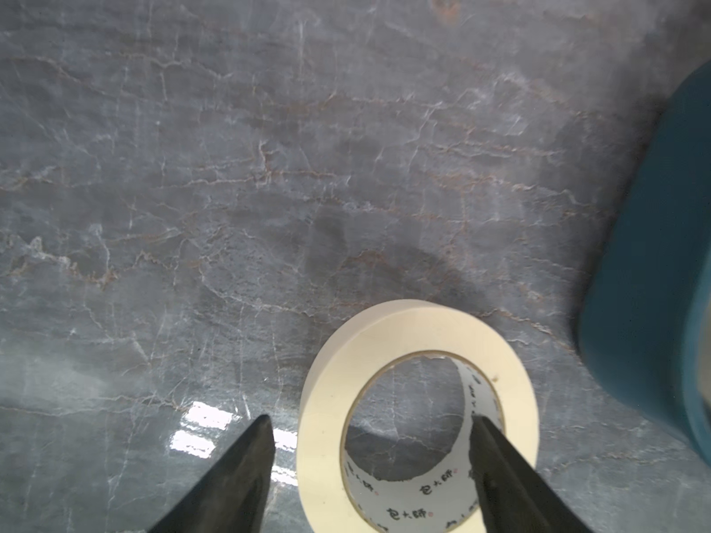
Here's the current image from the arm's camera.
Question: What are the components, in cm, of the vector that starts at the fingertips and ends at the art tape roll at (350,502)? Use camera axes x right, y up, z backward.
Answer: -0.8, -4.8, -3.5

